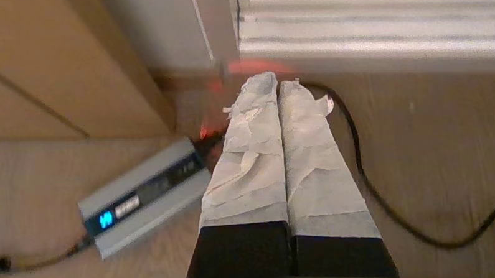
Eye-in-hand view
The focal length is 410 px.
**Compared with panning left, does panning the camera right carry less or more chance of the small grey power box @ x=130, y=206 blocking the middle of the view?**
less

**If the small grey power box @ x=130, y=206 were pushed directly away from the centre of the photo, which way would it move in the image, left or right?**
left

